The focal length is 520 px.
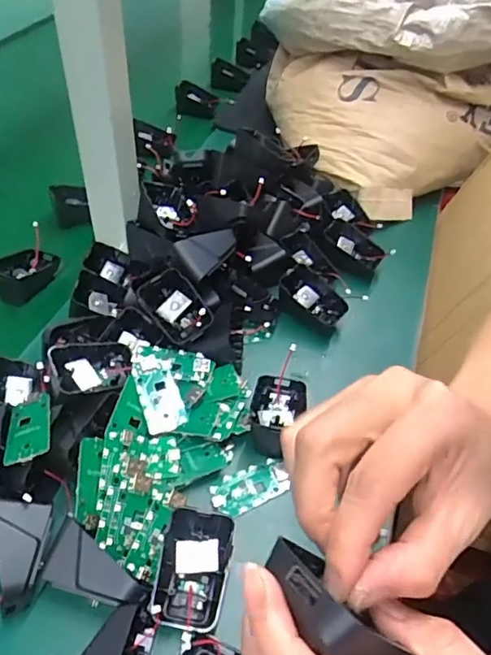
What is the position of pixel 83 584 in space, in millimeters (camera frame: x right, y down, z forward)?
(-100, 158, 322)

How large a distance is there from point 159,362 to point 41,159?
1.261 feet

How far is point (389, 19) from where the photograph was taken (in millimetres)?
647

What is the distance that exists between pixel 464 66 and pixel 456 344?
0.382m

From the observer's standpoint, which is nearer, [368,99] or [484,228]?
[484,228]

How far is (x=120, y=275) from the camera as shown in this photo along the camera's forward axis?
54.7 centimetres

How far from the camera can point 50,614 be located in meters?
0.341

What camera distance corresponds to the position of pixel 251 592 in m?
0.162

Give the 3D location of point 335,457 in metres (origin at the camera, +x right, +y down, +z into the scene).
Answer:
(0.033, 0.048, 0.193)

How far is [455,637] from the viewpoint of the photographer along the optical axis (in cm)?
18.1

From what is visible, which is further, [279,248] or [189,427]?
[279,248]

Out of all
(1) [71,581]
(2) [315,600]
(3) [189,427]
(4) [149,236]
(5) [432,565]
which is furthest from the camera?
(4) [149,236]

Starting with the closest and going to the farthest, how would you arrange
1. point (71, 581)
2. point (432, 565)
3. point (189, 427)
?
point (432, 565) → point (71, 581) → point (189, 427)

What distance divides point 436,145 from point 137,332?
455 millimetres

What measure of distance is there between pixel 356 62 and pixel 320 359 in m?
0.451

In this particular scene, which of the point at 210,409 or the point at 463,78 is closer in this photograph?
the point at 210,409

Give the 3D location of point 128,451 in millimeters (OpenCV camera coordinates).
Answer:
(-88, 93, 393)

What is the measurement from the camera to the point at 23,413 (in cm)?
39.7

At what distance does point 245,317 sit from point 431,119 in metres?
0.373

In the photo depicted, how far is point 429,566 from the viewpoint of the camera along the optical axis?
0.181 meters

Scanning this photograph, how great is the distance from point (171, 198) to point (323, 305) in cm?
19.1

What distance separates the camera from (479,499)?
0.653 feet

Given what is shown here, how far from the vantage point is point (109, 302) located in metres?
0.510
